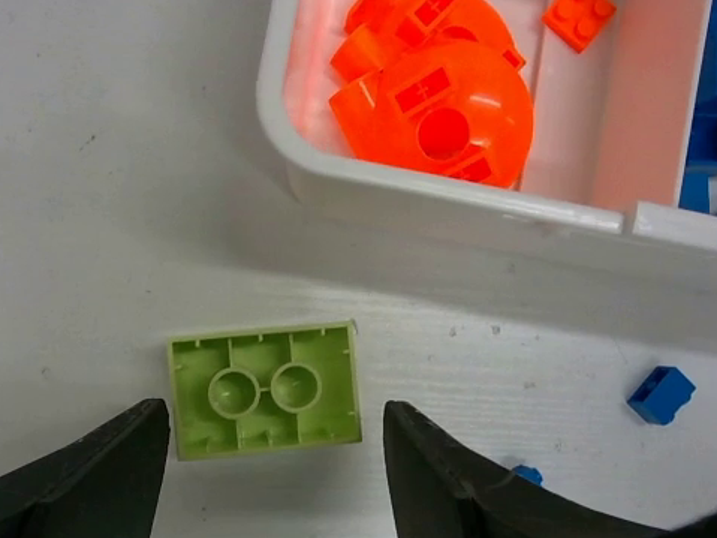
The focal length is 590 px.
If someone pokes the right side of the blue brick @ column 660, row 394 from the camera's perspective, does it slide closer or farther with respect to the lime-green brick @ column 265, row 391?
closer
Suppose you stand behind the camera facing the same way. Which shoulder, left or right, is the blue brick @ column 660, row 394 closer to?
right
If the lime-green brick @ column 265, row 391 were set centered on the blue brick @ column 660, row 394, would some of the blue brick @ column 660, row 394 still show around it when seen from above?
no
